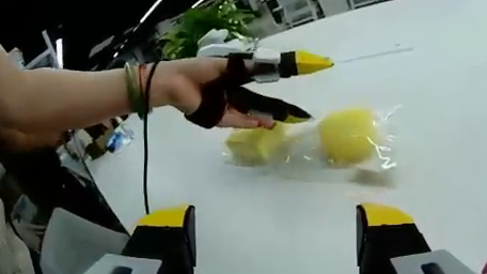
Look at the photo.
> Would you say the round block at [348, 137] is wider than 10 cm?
no
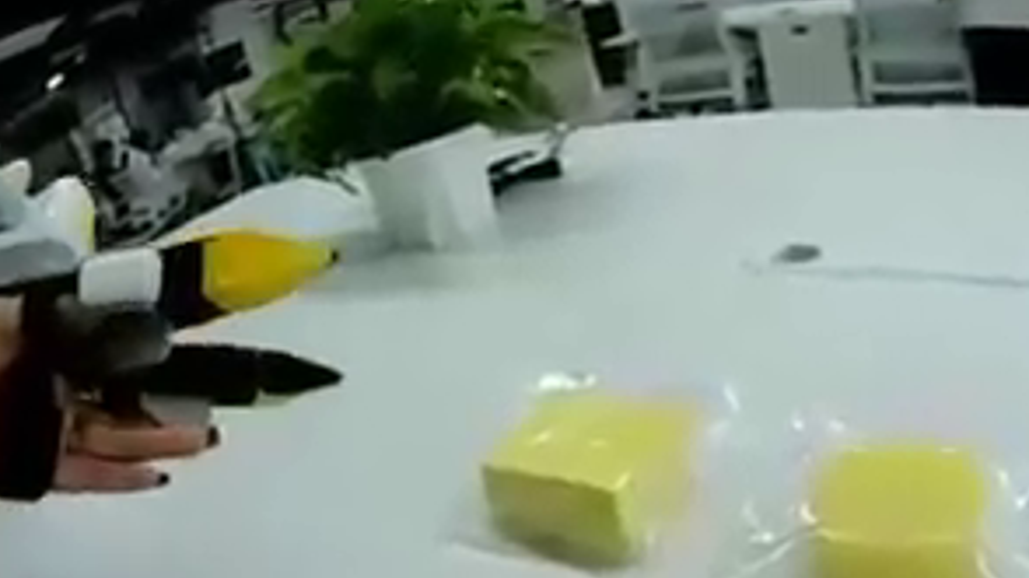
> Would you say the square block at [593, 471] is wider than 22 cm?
no
